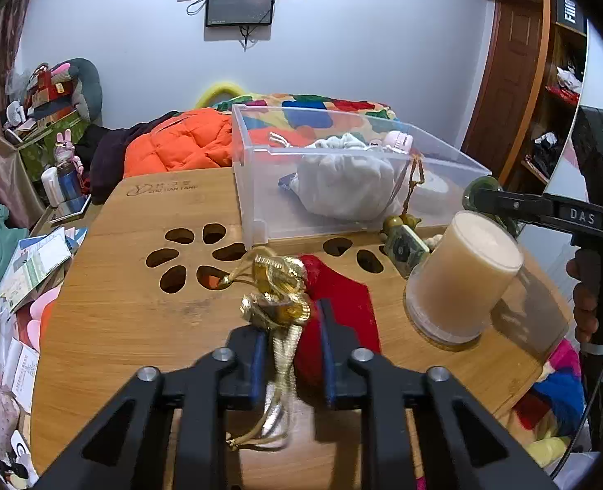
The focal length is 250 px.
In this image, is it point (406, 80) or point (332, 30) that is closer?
point (332, 30)

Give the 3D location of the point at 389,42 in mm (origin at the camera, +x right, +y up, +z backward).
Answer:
(645, 1446, -1295)

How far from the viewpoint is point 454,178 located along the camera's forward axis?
198 mm

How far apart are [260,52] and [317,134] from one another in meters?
1.45

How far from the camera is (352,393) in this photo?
0.06m

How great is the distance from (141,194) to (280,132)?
6.88 inches

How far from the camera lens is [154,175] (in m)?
0.27

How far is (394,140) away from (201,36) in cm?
154.5

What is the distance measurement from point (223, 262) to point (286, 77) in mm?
1663

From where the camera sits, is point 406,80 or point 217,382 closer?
point 217,382

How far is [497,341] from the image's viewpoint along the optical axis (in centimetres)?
13.8

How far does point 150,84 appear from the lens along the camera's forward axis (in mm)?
1161

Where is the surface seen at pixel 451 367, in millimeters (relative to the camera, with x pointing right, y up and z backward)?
(93, -75, -123)

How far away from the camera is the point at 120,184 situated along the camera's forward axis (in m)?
0.24

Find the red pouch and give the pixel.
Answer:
(336, 306)

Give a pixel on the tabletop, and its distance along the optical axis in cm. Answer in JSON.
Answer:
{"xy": [130, 314], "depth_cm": 12.5}

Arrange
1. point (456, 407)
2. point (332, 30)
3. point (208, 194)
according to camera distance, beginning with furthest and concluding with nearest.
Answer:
1. point (332, 30)
2. point (208, 194)
3. point (456, 407)

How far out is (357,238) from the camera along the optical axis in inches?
8.25

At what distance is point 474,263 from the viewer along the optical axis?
107 mm
